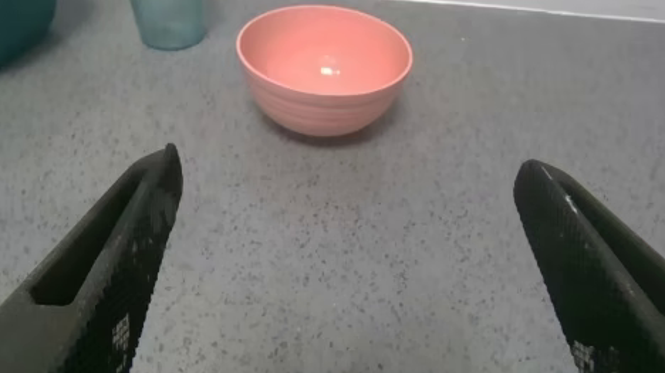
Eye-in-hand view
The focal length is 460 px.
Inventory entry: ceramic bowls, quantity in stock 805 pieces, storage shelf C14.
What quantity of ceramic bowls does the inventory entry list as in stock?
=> The entry lists 805 pieces in stock.
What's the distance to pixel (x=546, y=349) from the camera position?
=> 28.9 cm
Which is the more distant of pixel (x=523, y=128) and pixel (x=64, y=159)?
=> Pixel (x=523, y=128)
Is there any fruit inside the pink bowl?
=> No, it is empty
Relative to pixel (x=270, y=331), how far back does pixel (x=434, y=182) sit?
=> 10.9 cm
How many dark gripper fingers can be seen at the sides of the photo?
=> There are two dark gripper fingers.
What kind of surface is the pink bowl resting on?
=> A speckled grey surface
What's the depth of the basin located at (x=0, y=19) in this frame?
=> 40.2 cm
